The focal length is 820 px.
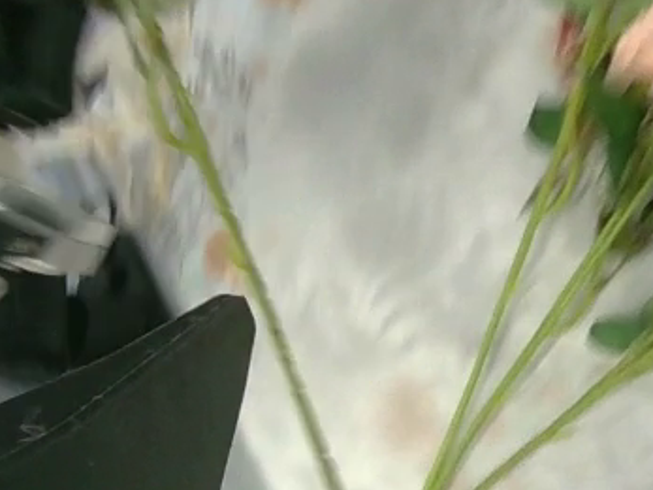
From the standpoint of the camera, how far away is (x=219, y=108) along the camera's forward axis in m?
0.67

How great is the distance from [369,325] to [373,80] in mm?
167

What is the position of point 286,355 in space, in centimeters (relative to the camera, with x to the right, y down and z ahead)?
(-2.4, 7.3, 56.3)

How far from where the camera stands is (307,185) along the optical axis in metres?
0.58

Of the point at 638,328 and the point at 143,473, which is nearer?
the point at 143,473

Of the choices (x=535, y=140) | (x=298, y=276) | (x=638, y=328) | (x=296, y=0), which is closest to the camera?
(x=638, y=328)

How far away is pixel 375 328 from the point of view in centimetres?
51.3

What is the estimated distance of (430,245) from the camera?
496 millimetres

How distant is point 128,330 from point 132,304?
0.03 metres

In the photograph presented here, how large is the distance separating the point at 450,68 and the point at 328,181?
0.383 ft

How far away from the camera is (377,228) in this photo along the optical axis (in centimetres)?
52.9

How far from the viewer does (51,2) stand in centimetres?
31.1

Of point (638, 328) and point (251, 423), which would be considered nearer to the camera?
point (638, 328)

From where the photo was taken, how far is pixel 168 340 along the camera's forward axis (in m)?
0.12

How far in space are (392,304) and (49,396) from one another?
412mm

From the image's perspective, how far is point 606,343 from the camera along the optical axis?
39.7 centimetres

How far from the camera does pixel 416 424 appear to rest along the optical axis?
18.84 inches

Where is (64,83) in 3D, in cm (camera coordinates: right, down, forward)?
(-9.6, -6.1, 32.4)

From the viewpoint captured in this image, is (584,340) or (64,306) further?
(64,306)

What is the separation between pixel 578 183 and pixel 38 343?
361 millimetres

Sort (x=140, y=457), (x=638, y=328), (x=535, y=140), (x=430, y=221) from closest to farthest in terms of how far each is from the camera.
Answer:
(x=140, y=457) → (x=638, y=328) → (x=535, y=140) → (x=430, y=221)

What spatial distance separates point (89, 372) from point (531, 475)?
360mm

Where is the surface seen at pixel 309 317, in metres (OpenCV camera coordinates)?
(-0.009, 0.048, 0.555)
